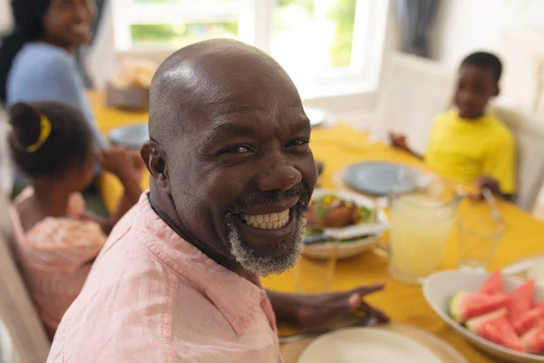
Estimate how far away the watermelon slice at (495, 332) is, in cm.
86.3
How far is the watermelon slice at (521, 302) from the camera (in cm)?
91.9
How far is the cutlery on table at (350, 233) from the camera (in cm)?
112.1
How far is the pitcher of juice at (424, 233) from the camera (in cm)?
108.4
